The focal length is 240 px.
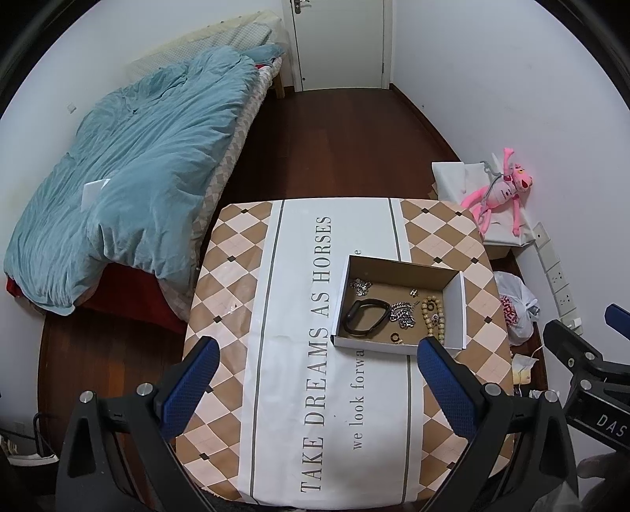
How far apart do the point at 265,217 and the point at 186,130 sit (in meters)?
0.371

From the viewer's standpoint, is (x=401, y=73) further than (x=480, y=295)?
Yes

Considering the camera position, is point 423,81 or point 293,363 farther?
point 423,81

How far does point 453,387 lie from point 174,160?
574 millimetres

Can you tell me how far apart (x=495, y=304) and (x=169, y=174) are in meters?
0.678

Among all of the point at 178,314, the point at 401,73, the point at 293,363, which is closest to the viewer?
the point at 293,363

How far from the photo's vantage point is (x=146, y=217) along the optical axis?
14.29 inches

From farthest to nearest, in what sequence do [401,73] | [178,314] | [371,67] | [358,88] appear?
[358,88] → [371,67] → [401,73] → [178,314]

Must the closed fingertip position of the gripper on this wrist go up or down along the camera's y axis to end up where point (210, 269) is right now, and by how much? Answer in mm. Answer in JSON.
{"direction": "up", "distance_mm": 32}

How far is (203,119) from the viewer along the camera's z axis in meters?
0.556

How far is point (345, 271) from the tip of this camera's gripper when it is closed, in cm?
20.4

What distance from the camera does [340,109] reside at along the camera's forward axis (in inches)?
63.97

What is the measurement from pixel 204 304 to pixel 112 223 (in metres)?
0.247

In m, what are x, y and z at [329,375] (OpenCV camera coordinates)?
(0.019, 0.156, 0.327)

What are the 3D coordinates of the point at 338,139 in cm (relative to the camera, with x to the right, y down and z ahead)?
(14.1, -81.0, 137.6)

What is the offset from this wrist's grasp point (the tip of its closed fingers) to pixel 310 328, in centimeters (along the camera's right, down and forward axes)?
(-1.0, 5.8, 23.4)

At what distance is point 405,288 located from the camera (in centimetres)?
38.2

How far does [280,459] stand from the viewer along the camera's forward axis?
265mm

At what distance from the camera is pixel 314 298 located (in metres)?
0.390

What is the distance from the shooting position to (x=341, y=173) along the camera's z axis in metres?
1.205

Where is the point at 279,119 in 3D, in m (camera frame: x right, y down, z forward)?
(-0.283, -1.143, 1.598)

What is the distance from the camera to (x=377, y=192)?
3.672 ft

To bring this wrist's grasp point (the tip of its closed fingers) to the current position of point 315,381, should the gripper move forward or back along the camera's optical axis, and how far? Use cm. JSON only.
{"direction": "forward", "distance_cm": 19.3}

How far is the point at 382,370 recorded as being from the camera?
32.4 centimetres

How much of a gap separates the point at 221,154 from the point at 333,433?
70.4 cm

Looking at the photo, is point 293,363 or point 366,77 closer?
point 293,363

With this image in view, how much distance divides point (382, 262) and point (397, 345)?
0.122 m
